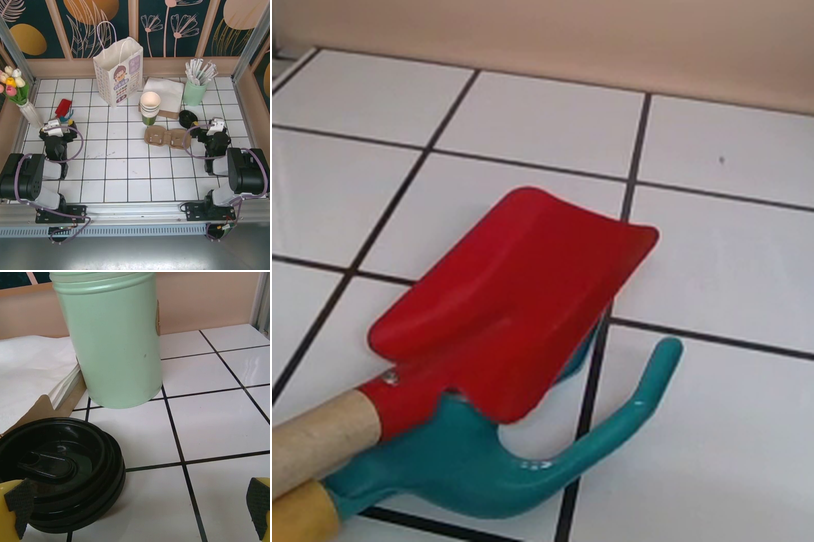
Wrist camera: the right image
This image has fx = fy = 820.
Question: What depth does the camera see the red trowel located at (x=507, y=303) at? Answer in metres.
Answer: Around 0.267m.

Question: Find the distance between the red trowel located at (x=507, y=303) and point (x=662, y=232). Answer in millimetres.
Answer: Around 109mm.

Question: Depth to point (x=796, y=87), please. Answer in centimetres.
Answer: Around 48.3cm.

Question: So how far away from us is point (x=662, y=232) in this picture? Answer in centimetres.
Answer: Around 35.2cm.

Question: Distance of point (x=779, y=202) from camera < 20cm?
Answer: No.

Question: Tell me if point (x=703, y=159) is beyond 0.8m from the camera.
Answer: No.

